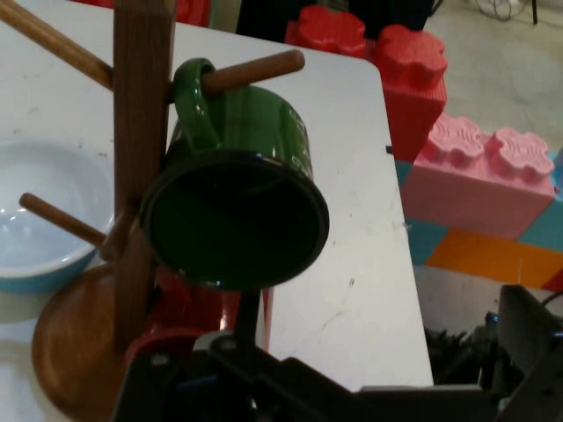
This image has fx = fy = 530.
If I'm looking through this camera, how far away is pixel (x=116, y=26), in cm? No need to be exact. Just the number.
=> 21
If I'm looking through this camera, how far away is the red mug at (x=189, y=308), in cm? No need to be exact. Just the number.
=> 33
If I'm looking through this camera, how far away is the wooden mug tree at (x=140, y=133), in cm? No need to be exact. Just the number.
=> 25
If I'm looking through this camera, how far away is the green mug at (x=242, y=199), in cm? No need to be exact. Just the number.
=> 31
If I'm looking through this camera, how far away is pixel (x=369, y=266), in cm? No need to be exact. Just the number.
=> 55
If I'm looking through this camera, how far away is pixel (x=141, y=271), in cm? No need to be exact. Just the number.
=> 33
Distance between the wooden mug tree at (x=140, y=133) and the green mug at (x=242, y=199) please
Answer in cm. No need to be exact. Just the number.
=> 8
